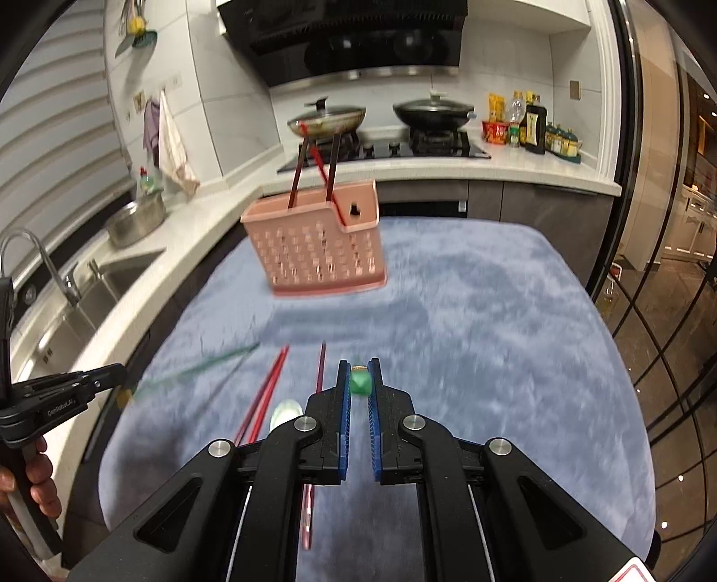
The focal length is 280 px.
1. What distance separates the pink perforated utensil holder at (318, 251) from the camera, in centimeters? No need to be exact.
That's 38 centimeters.
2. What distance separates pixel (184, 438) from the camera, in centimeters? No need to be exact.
That's 25 centimeters.
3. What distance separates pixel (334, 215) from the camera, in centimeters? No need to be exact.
That's 34 centimeters.
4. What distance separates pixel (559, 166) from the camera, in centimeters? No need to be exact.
That's 75 centimeters.
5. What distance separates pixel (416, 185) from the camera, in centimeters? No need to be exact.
That's 80 centimeters.
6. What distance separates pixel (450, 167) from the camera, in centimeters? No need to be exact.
That's 74 centimeters.
